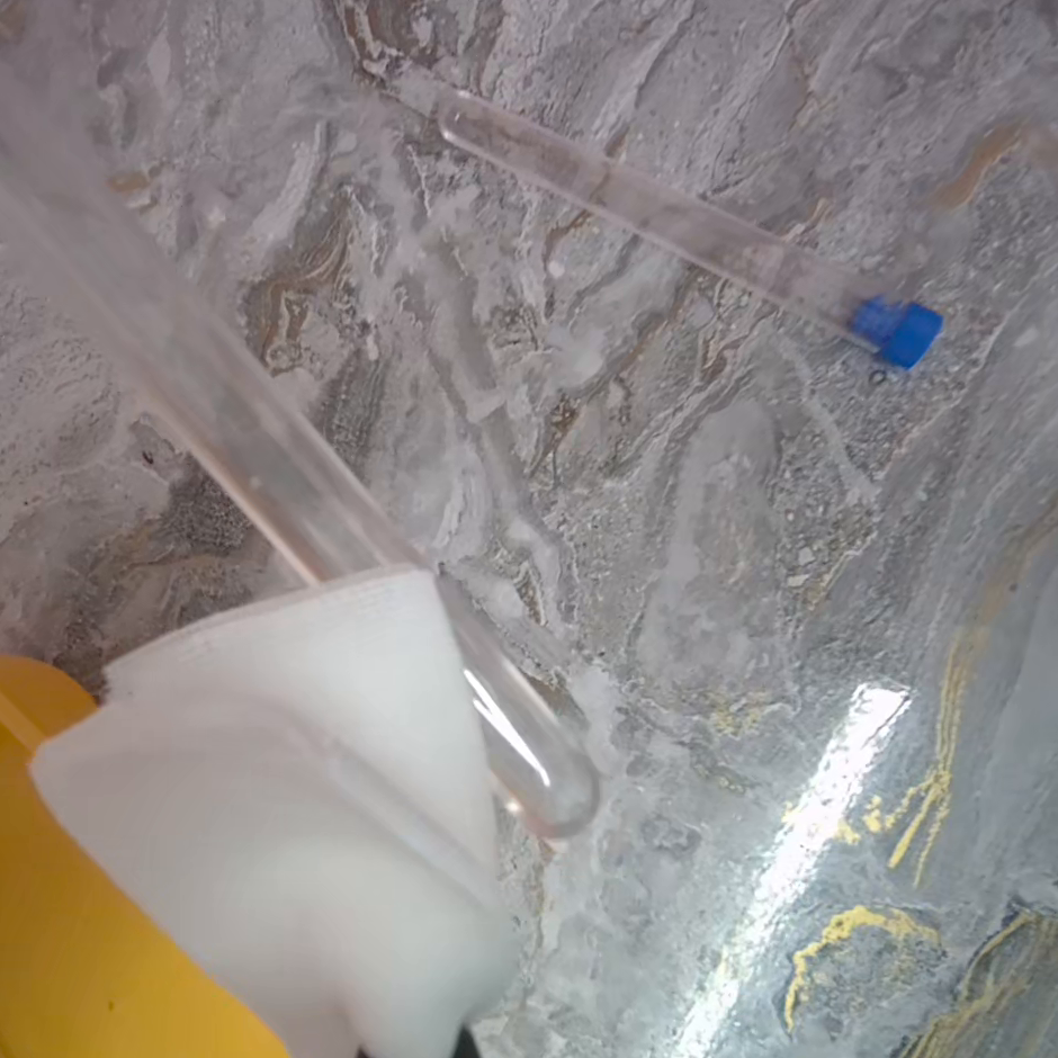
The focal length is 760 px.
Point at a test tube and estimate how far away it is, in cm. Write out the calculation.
Position in the image: (836, 296)
Edge pixels: (403, 79), (930, 344)
Apparent span = √((930 − 403)² + (344 − 79)²) = 590 px
Actual span ≈ 17.9 cm
Depth = focal length × actual span ÷ apparent span = 760 × 17.9 ÷ 590 = 23.1 cm
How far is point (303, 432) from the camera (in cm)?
25.2
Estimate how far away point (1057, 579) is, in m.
0.22
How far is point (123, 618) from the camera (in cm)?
26.2
